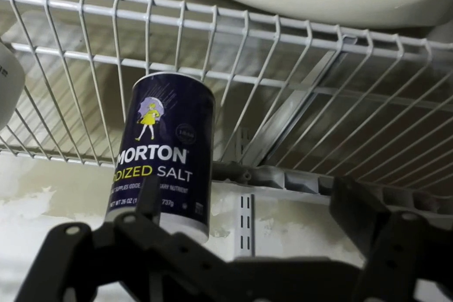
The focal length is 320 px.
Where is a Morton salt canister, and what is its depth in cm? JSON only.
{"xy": [166, 143], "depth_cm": 24.9}
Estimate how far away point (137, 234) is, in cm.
10.6
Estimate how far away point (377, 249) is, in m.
0.09
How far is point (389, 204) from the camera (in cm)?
45.1
